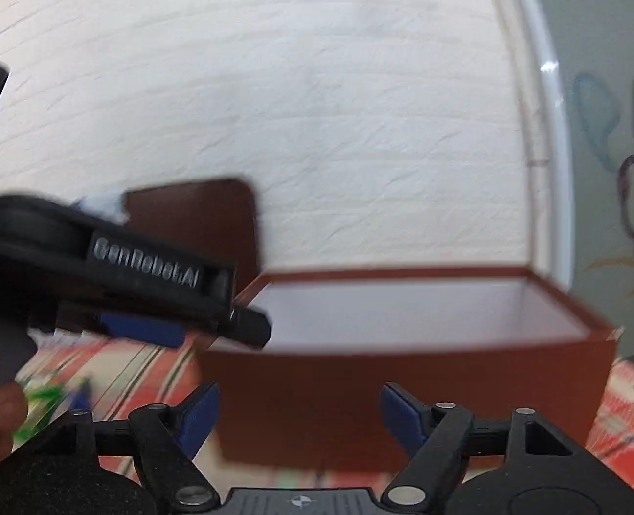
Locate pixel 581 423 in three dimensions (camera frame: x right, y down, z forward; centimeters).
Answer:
(19.0, 10.9, 18.6)

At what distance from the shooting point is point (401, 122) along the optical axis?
0.556 m

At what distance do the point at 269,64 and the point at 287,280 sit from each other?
14.70 inches

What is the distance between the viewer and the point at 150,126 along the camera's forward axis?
529 mm

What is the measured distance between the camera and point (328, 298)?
382mm

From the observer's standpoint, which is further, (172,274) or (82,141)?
(82,141)

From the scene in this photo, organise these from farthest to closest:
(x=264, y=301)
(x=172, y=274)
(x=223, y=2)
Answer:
(x=223, y=2) > (x=264, y=301) > (x=172, y=274)

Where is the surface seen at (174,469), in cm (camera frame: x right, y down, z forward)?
(-2.8, 4.1, 5.8)

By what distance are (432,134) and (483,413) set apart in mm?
483

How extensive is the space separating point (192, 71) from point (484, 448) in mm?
623

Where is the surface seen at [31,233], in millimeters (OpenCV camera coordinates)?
(-78, -9, 77)

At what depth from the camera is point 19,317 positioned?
97 mm

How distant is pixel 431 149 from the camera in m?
0.564

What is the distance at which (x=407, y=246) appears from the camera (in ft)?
1.909

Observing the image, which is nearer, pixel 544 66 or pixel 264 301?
pixel 264 301

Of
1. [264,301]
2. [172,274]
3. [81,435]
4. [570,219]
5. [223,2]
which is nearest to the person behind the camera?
[81,435]

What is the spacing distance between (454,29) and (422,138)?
0.243 m

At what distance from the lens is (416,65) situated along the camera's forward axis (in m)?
0.544

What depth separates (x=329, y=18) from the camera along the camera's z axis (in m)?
0.524

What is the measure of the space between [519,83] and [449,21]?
169mm

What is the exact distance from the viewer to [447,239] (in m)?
0.585

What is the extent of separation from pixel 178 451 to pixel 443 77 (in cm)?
65.2

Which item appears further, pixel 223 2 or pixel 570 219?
pixel 570 219
